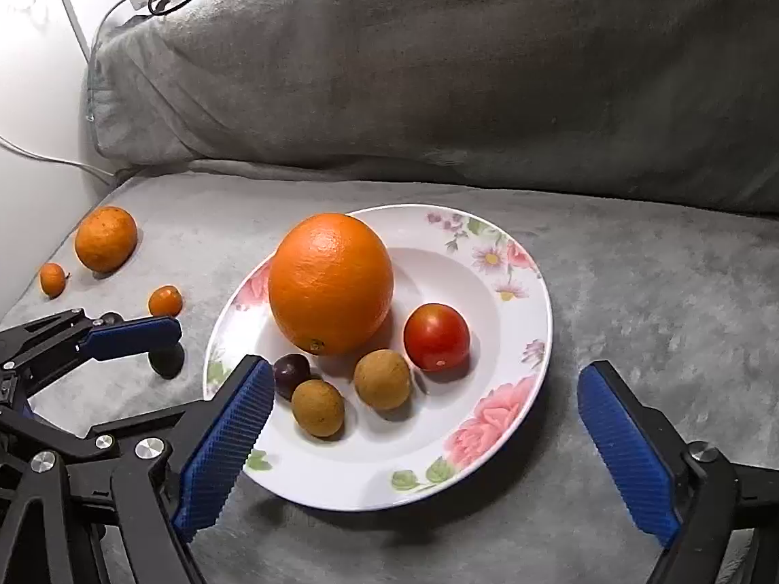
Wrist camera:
By true physical size, the smaller of the small brown fruit located at (316, 401) and the large orange located at (331, 275) is the small brown fruit.
The side of the image the small brown fruit located at (316, 401) must move toward to reach the red tomato located at (437, 334) is the right.
In image terms, the vertical direction the large orange located at (331, 275) must move to reach the small brown fruit located at (316, 401) is down.
